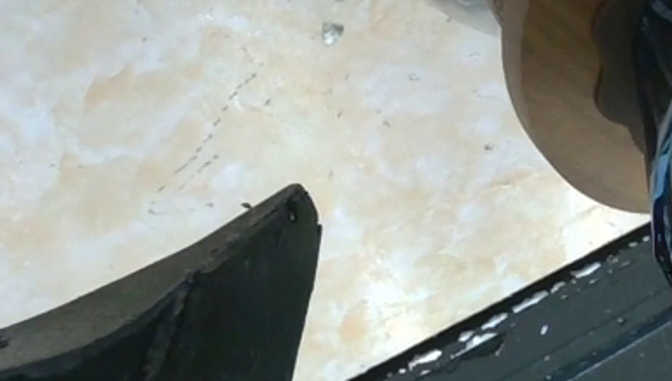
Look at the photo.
* **3D distance between the spot at [79, 378] and the spot at [658, 0]:** 130 mm
* **est. distance the spot at [194, 200] to the spot at [437, 284]:** 120 mm
* **nearer item, the spot at [187, 62] vs the spot at [437, 284]:** the spot at [187, 62]
* **extra depth of the spot at [658, 0] over the spot at [79, 378]:** 74 mm
* **sensor-to-spot at [454, 49] distance:** 306 mm
* **camera-to-spot at [281, 128] distance:** 309 mm
* **viewer distance to the spot at [194, 200]:** 317 mm
